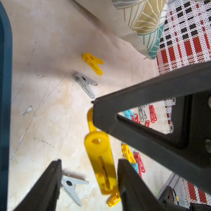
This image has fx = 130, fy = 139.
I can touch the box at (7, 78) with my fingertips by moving 2.3 in left, 2.1 in up and 1.0 in forward.
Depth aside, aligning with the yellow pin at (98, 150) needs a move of 0.2 in right and 0.8 in up.
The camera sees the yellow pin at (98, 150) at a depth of 3.2 in.
